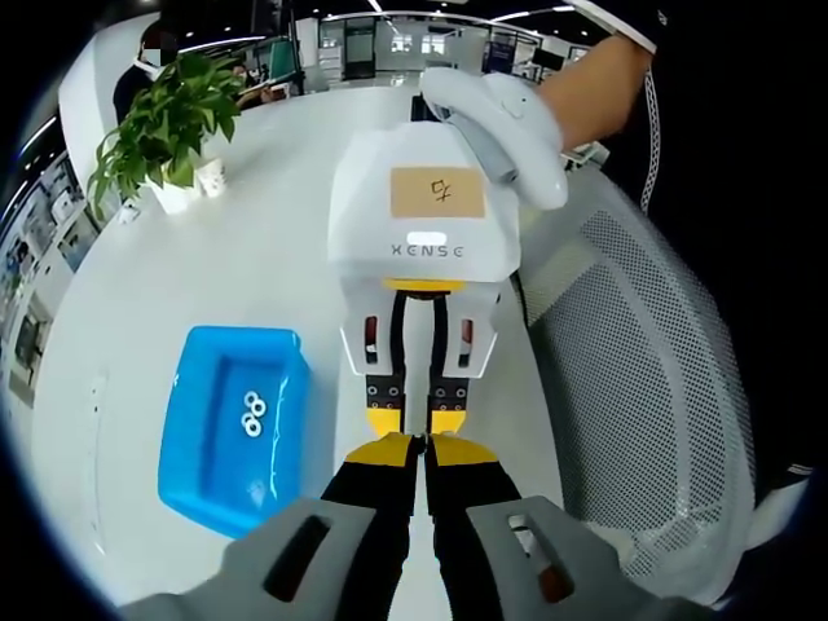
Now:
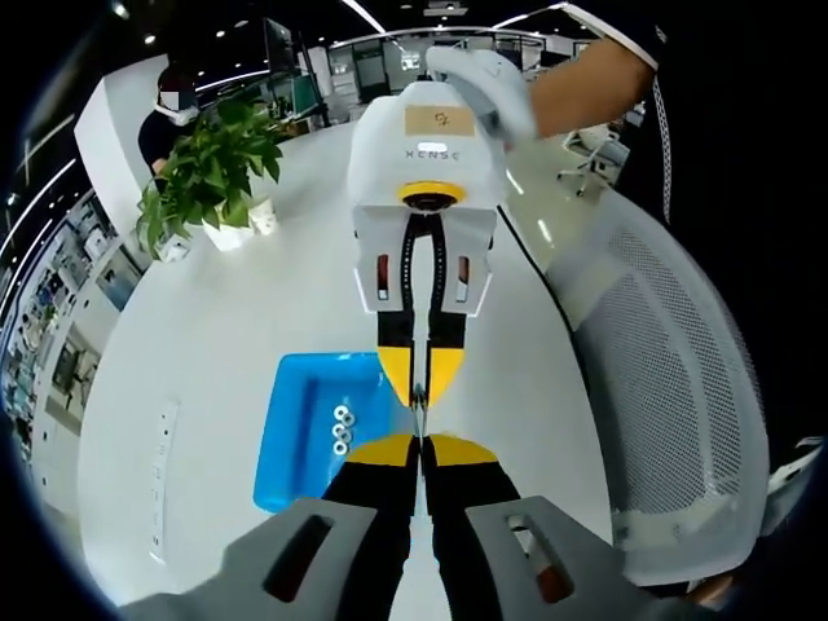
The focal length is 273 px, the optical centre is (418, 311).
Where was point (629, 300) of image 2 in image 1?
[604, 293]
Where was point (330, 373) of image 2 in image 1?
[241, 351]
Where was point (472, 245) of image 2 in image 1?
moved
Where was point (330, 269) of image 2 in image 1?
[265, 234]
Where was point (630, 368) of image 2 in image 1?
[600, 371]
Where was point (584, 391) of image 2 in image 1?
[542, 395]
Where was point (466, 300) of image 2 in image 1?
moved
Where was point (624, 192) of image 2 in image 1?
[608, 170]
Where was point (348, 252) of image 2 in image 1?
[287, 217]
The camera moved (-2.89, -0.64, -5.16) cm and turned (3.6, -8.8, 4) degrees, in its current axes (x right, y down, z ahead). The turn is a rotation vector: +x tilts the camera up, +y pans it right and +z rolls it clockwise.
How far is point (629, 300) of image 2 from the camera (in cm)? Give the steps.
Match in image 1: (604, 293)
Lens distortion: too large to triangulate
Depth by eye ≈ 25.5 cm
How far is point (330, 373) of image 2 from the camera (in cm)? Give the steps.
Match in image 1: (241, 351)
Lens distortion: too large to triangulate
Depth by eye ≈ 28.2 cm
